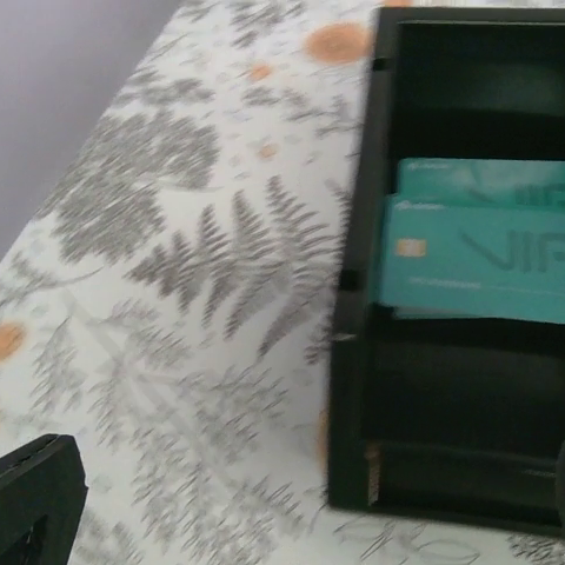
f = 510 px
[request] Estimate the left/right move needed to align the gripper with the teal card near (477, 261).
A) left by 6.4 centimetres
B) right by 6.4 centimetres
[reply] B
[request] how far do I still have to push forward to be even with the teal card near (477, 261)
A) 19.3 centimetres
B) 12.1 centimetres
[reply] B
